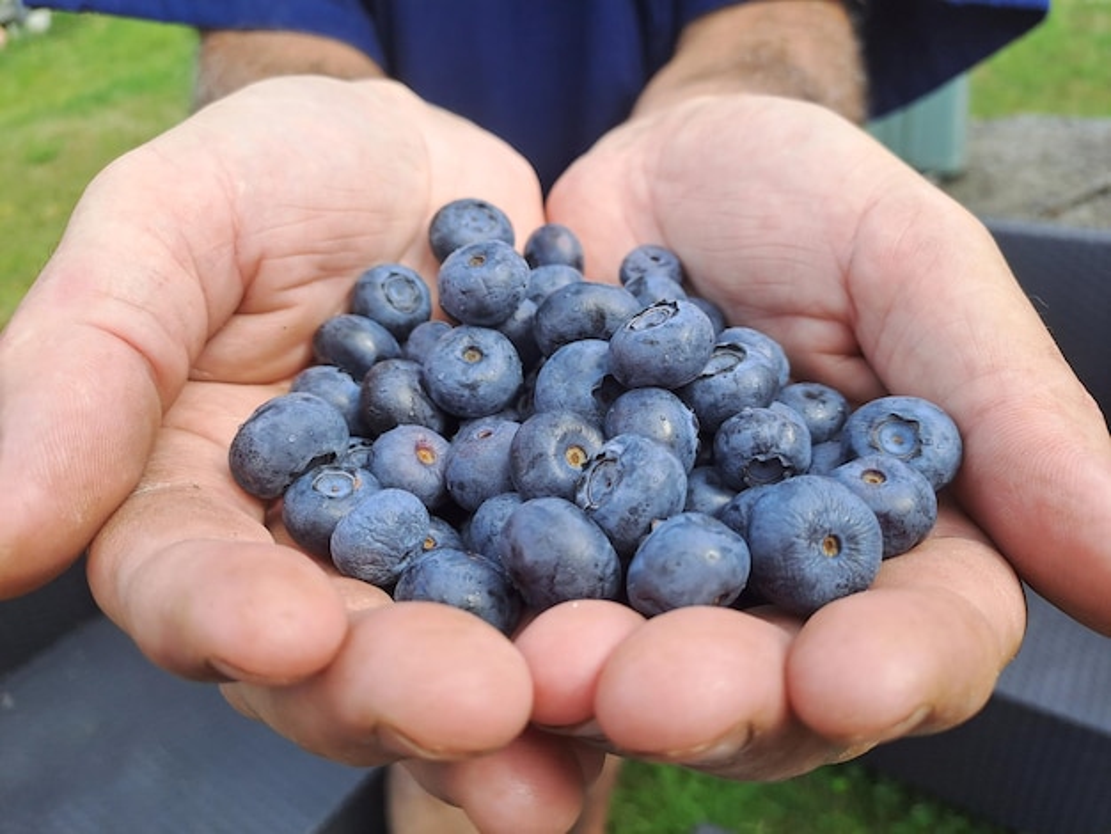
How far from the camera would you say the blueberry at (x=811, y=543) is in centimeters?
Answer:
18.7 cm
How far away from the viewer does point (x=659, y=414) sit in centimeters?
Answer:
20.9 cm
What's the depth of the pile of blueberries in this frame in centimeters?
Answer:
20.8 cm
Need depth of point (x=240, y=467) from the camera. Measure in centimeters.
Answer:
21.5 cm
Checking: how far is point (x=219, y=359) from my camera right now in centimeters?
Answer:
23.7 cm
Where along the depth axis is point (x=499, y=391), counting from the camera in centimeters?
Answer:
23.0 cm
